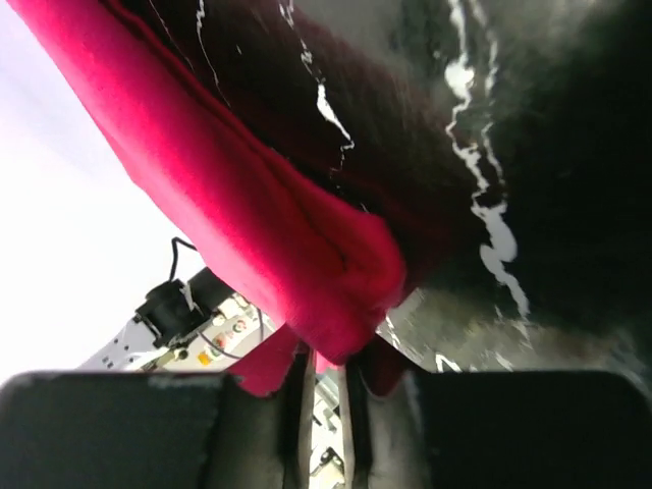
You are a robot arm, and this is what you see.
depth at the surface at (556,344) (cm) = 7.4
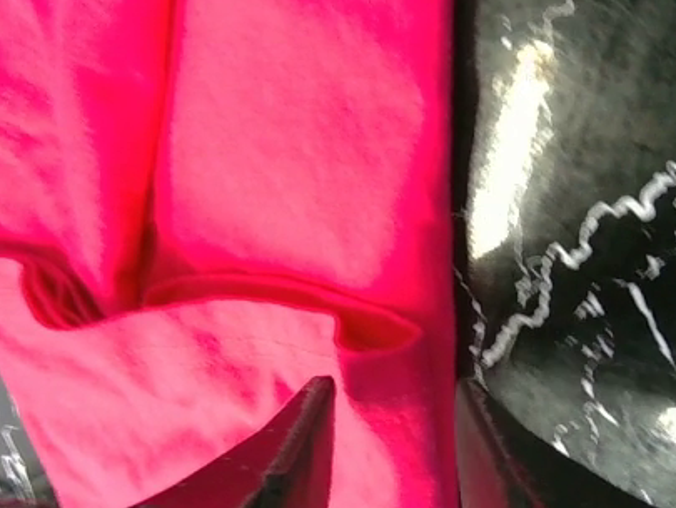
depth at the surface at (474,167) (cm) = 14.1
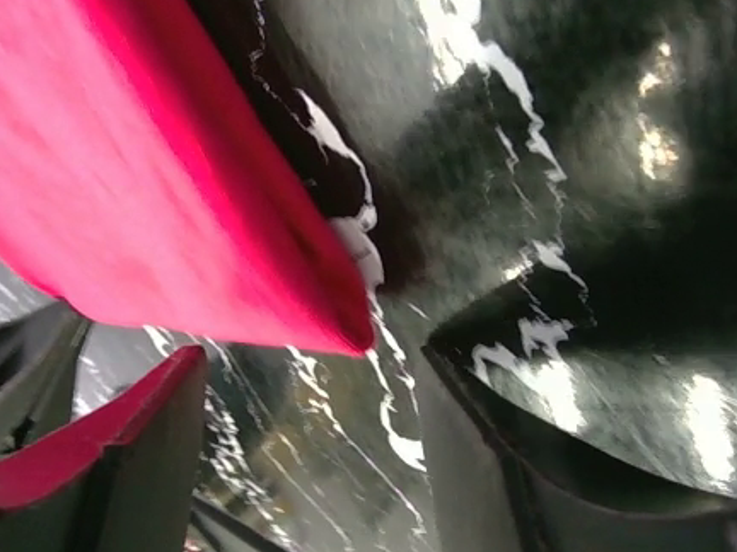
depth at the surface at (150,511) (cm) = 9.5
